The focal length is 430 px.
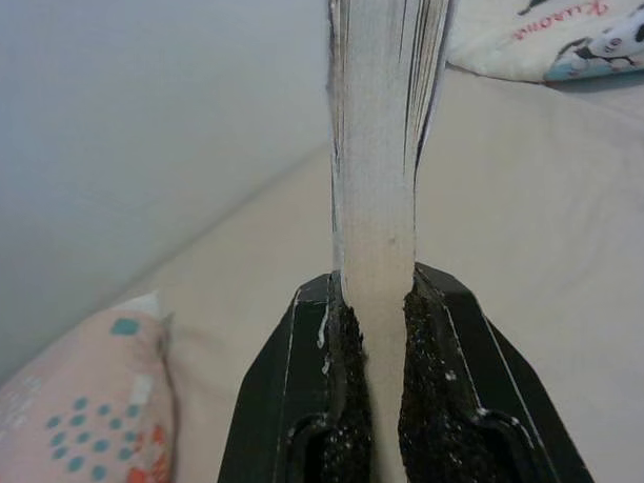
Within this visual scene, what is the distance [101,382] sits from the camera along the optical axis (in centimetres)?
50.6

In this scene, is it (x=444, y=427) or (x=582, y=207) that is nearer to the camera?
(x=444, y=427)

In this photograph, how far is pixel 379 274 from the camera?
8.1 centimetres

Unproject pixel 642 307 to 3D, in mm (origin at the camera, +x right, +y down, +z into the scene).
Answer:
(287, 59, 378)

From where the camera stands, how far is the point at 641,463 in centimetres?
30.4

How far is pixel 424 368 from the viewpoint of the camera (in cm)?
6.8

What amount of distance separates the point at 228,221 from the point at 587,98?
65.1cm

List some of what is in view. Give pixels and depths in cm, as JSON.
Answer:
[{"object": "pink pillow", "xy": [86, 407], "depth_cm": 47.0}, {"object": "thin book", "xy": [386, 146], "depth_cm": 8.3}, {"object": "blanket", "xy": [559, 28], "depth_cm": 68.6}]

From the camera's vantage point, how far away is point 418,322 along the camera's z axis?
75mm

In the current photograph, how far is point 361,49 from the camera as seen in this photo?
0.264 ft

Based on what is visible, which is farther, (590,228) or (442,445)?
(590,228)

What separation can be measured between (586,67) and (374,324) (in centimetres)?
66.7

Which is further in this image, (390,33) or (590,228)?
(590,228)

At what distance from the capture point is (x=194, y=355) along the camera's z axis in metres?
0.64

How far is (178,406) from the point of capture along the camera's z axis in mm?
575

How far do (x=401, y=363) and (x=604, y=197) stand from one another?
0.51 meters

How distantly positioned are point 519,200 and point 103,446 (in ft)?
1.78

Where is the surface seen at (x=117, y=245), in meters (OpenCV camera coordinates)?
(-0.412, 0.009, 0.873)
